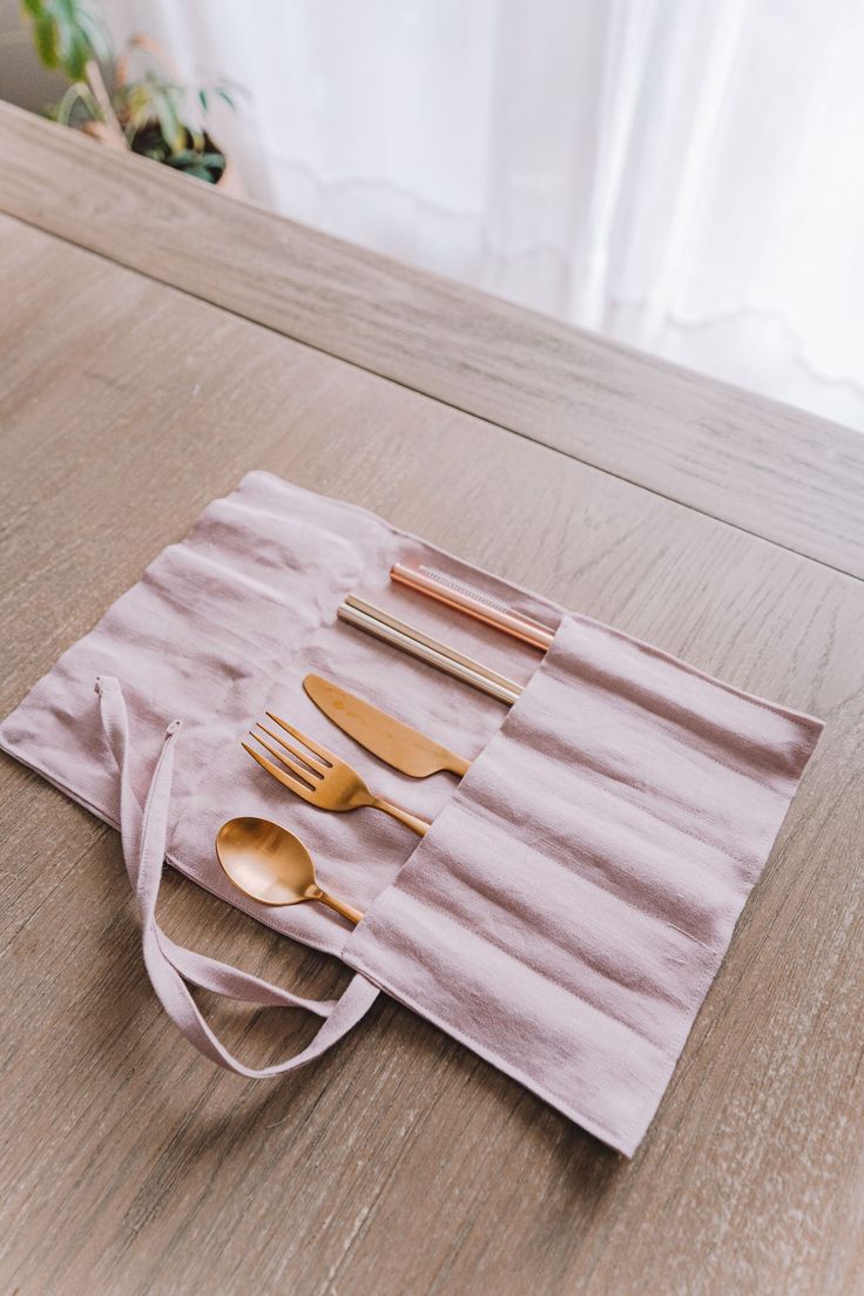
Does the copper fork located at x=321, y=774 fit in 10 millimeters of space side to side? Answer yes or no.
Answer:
No.
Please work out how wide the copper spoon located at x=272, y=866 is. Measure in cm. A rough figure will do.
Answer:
I'd put it at 3 centimeters.
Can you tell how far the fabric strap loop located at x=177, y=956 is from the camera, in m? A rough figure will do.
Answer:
The fabric strap loop located at x=177, y=956 sits about 0.62 meters away.
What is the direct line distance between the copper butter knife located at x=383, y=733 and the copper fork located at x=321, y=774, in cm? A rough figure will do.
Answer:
Close to 4 centimeters.
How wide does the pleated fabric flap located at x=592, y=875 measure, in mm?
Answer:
Something like 139 millimeters.
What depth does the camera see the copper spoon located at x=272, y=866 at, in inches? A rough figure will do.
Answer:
It's roughly 25 inches from the lens.
